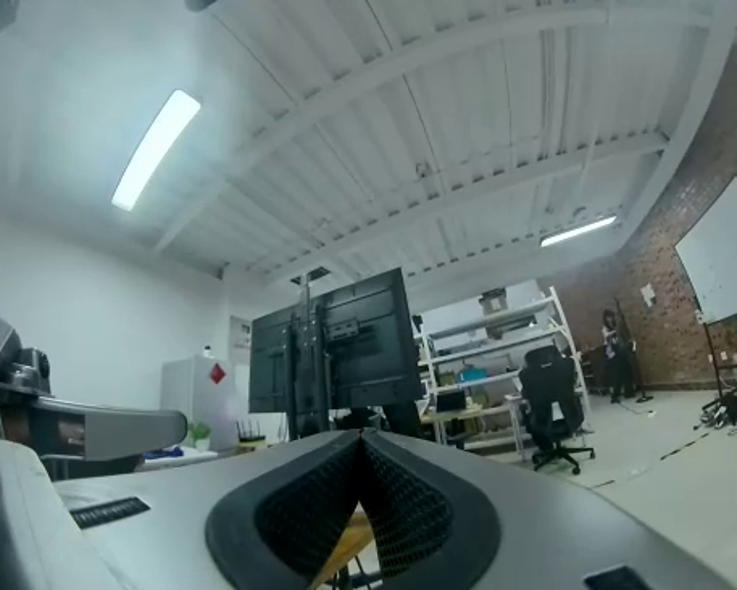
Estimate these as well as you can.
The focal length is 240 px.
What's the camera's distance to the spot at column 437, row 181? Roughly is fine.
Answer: 254 centimetres or so.
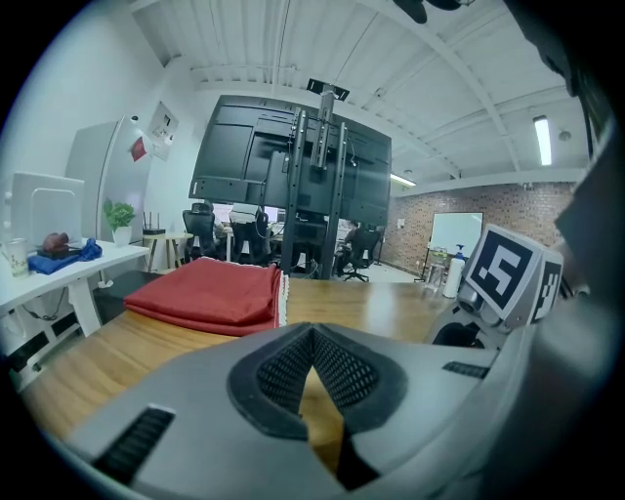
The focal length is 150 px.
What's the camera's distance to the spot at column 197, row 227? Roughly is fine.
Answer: 200 centimetres or so.
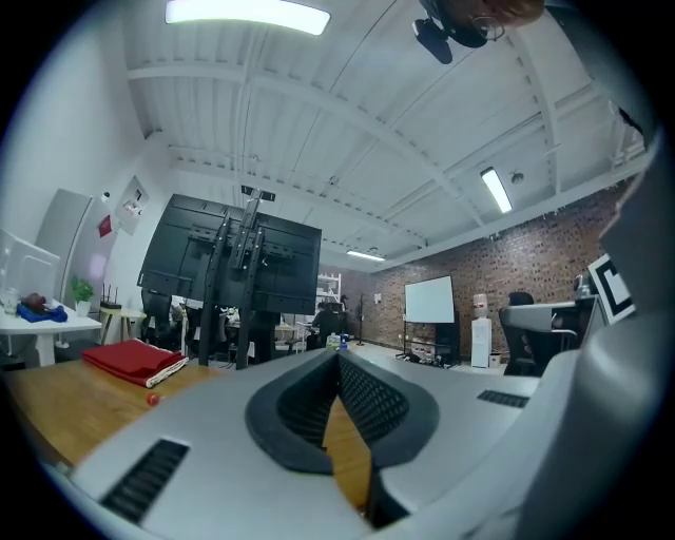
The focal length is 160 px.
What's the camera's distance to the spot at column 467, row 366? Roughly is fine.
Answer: 233 centimetres or so.
